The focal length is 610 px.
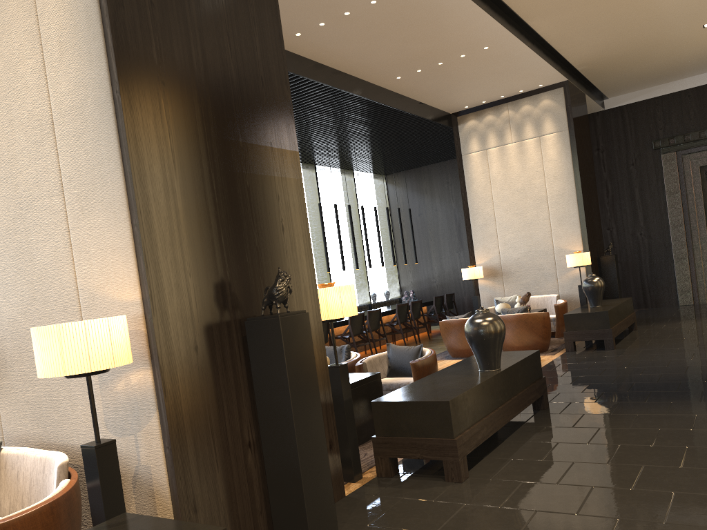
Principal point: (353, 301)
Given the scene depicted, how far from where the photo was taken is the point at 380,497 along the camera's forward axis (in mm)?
3731

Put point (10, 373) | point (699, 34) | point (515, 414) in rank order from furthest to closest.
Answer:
1. point (699, 34)
2. point (515, 414)
3. point (10, 373)

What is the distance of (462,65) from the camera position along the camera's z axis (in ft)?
28.6

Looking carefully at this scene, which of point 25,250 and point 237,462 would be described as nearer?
point 237,462

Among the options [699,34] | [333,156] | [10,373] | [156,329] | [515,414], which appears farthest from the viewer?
[333,156]

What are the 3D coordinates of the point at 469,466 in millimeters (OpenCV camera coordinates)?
(771, 1105, 4076)

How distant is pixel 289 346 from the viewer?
121 inches

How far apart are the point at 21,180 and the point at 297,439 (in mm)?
2010

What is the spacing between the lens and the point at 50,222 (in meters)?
3.15

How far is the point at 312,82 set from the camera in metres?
7.82

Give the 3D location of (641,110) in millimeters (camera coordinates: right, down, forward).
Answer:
(5773, -3839, 12271)

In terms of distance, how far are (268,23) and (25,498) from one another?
9.68ft

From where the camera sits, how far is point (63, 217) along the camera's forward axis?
10.1 feet

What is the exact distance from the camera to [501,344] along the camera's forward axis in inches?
182

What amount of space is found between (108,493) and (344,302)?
1869 mm

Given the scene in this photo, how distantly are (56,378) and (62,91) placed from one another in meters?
1.47

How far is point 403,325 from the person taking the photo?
11.9 meters

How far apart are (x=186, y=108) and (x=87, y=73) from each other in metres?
0.46

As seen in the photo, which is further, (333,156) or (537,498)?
(333,156)

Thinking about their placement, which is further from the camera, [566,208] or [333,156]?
[333,156]

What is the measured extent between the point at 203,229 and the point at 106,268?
495 millimetres

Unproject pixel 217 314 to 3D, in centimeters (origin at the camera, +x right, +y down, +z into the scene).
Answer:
(-68, 7, 308)

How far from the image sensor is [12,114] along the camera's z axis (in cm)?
325
